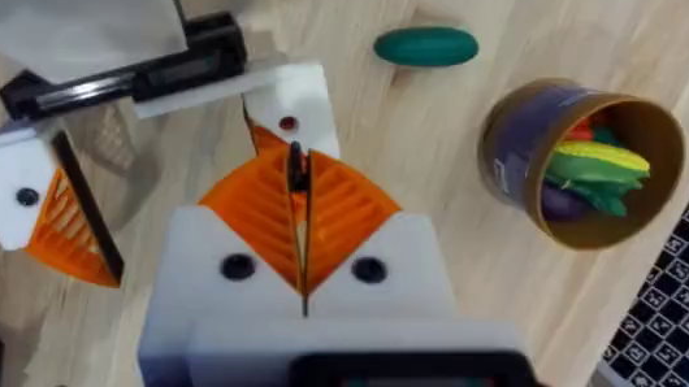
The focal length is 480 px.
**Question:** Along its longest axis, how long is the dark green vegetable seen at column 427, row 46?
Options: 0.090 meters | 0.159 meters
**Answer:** 0.090 meters

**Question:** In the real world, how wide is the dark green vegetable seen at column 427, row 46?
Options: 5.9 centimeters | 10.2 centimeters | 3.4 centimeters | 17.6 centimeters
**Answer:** 3.4 centimeters

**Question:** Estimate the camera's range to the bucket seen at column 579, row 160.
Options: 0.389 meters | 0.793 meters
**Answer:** 0.389 meters

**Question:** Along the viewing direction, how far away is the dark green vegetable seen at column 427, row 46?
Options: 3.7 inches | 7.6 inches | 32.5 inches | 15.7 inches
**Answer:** 15.7 inches

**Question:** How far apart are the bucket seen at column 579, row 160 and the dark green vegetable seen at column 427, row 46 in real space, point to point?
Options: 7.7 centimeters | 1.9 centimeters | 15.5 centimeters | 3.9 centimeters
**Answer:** 15.5 centimeters

